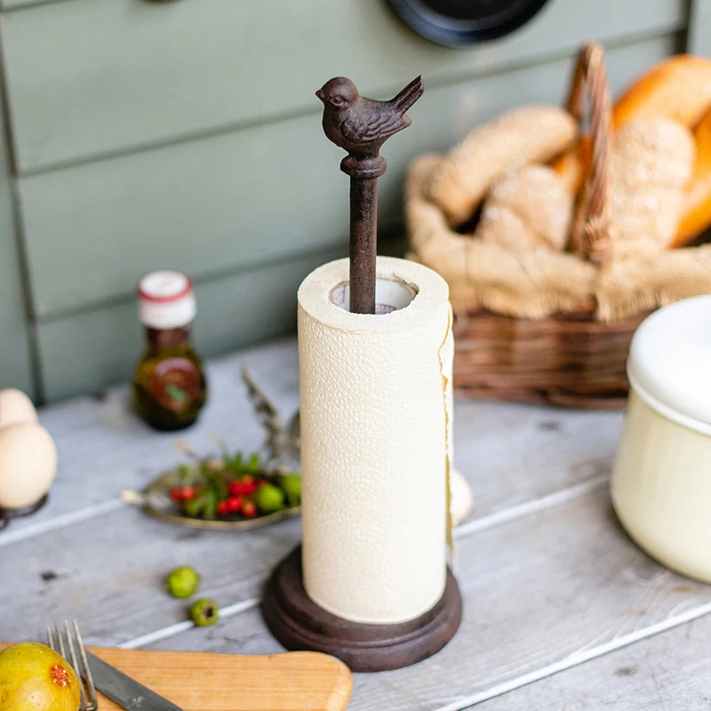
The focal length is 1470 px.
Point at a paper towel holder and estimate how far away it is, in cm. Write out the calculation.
Position in the image: (288, 574)
Opposite edges: (355, 667), (363, 99)
Size in pixels = √((363 - 355)² + (667 - 99)²) = 568 px
Physical size ≈ 41.3 cm
Distance = focal length · physical size / size in pixels = 1470 · 41.3 / 568 = 106.9 cm
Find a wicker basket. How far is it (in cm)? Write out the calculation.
Position in the image: (561, 337)
Opposite edges: (534, 401), (601, 49)
Size in pixels = √((601 - 534)² + (401 - 49)²) = 358 px
Physical size ≈ 31.7 cm
Distance = focal length · physical size / size in pixels = 1470 · 31.7 / 358 = 130.2 cm
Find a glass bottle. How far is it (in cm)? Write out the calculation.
Position in the image: (167, 353)
Opposite edges: (165, 271), (171, 429)
Size in pixels = √((171 - 165)² + (429 - 271)²) = 158 px
Physical size ≈ 13.8 cm
Distance = focal length · physical size / size in pixels = 1470 · 13.8 / 158 = 128.4 cm
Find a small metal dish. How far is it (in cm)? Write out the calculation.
Position in the image: (174, 513)
Opposite edges: (121, 493), (299, 515)
Size in pixels = √((299 - 121)² + (515 - 493)²) = 179 px
Physical size ≈ 14.7 cm
Distance = focal length · physical size / size in pixels = 1470 · 14.7 / 179 = 120.7 cm
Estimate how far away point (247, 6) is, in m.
1.286
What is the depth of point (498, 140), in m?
1.325
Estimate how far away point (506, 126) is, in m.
1.337
